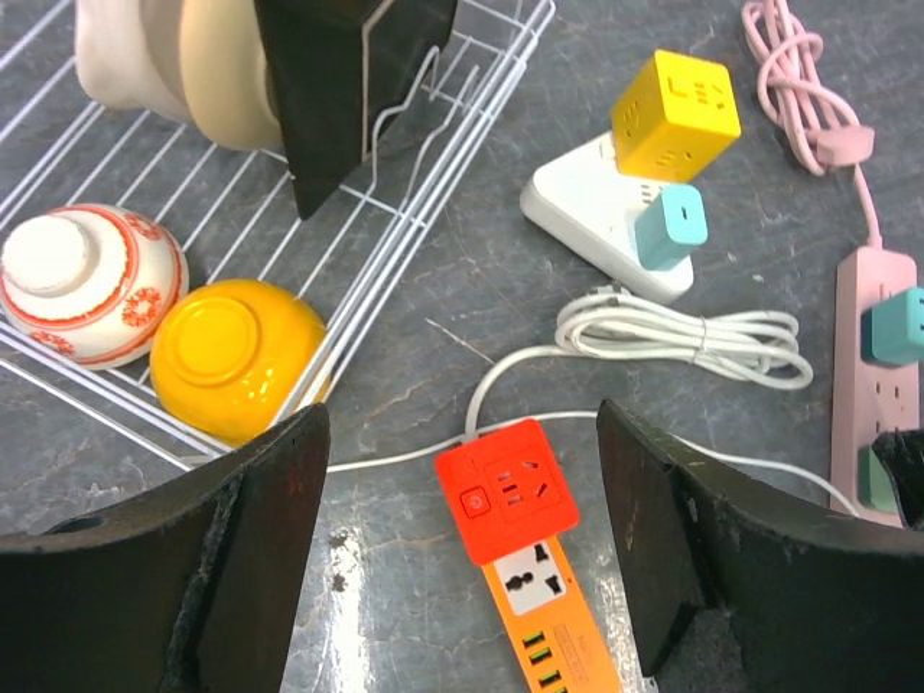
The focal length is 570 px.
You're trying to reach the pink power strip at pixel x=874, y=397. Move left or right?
right
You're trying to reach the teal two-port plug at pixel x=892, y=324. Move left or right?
right
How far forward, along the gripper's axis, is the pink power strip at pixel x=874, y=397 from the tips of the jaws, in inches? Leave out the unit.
5.2
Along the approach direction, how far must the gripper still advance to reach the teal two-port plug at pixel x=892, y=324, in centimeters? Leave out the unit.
15.9
